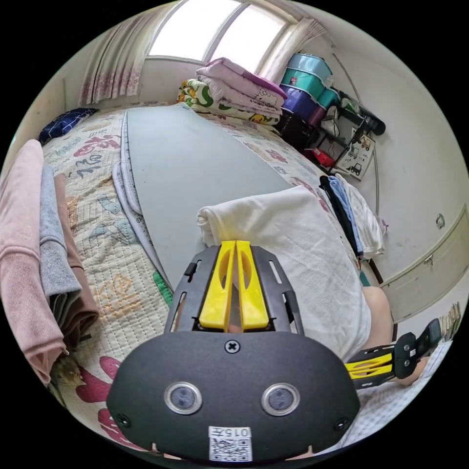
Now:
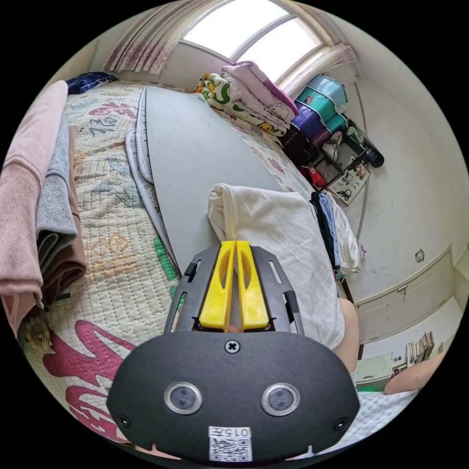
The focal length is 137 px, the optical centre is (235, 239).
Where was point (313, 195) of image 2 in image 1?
[322, 179]
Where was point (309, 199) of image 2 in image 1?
[318, 184]
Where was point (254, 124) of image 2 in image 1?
[246, 118]
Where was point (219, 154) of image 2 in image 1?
[210, 161]
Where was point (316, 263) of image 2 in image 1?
[332, 266]
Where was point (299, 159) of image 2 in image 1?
[300, 143]
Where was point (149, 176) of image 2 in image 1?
[138, 209]
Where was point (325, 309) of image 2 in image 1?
[347, 314]
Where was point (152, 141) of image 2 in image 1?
[137, 170]
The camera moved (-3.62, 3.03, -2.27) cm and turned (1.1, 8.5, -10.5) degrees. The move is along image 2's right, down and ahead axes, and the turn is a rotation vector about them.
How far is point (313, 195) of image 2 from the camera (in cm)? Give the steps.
Same point in image 1: (322, 179)
Lens distortion: too large to triangulate
Depth ≈ 69.6 cm
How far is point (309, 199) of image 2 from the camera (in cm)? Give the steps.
Same point in image 1: (318, 184)
Lens distortion: too large to triangulate
Depth ≈ 84.8 cm
